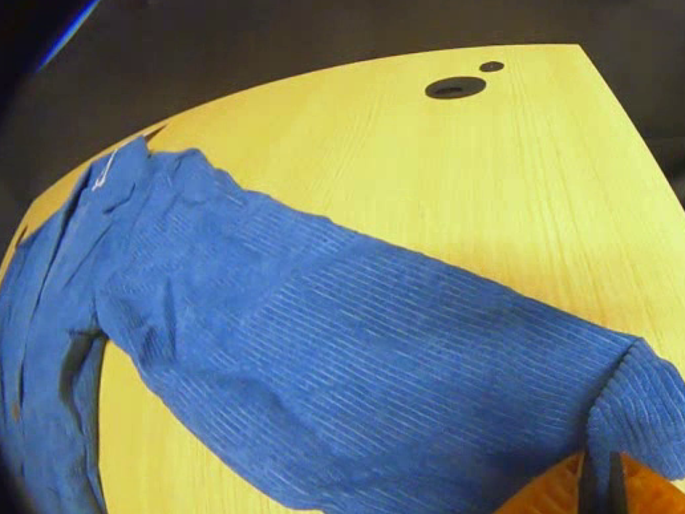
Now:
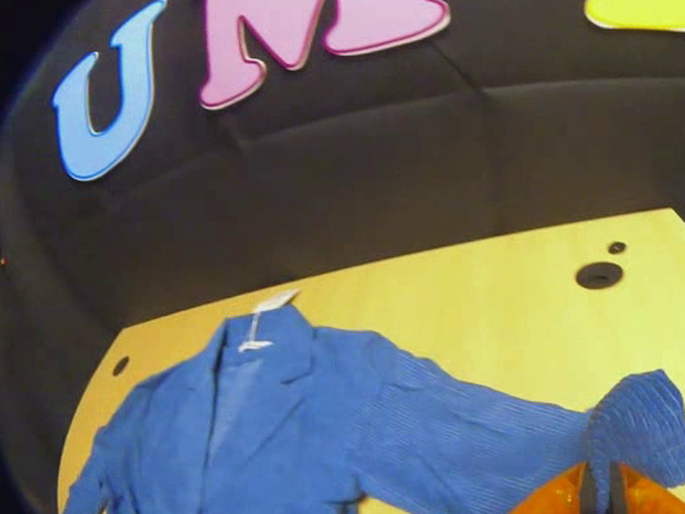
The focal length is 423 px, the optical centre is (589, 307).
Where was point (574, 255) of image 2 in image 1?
[442, 72]
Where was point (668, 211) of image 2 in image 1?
[573, 48]
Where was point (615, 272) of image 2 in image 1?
[476, 86]
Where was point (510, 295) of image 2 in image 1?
[347, 114]
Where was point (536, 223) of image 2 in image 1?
[417, 53]
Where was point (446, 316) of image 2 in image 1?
[276, 138]
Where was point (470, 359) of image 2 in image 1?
[272, 176]
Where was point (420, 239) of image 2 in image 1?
[292, 72]
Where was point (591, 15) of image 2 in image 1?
out of view
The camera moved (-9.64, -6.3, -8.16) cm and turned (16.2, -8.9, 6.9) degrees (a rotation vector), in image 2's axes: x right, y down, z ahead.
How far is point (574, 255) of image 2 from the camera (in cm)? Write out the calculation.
Same point in image 1: (442, 72)
Lens distortion: too large to triangulate
Estimated depth ≈ 50.8 cm
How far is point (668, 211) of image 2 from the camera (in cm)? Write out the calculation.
Same point in image 1: (573, 48)
Lens distortion: too large to triangulate
Estimated depth ≈ 58.6 cm
